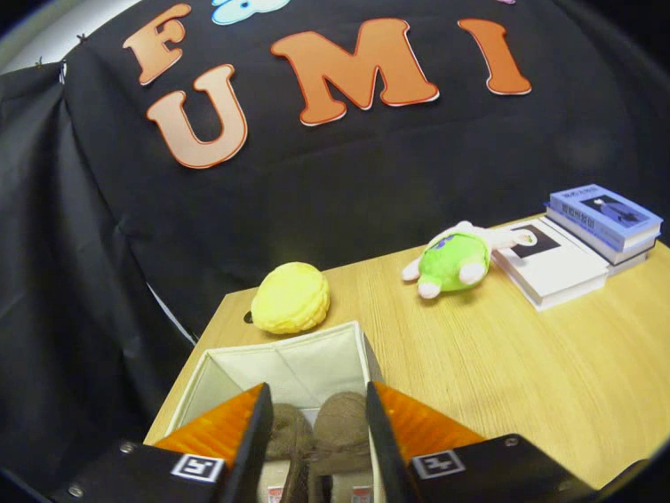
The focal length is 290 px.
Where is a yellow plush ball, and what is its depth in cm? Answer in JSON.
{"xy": [291, 298], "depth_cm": 52.4}
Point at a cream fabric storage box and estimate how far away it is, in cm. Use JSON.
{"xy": [311, 359], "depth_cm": 30.6}
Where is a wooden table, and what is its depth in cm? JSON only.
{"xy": [541, 378], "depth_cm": 27.3}
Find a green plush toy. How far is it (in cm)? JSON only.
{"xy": [453, 260], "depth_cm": 44.6}
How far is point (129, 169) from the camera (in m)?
0.757
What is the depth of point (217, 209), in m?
0.814
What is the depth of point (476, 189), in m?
0.691
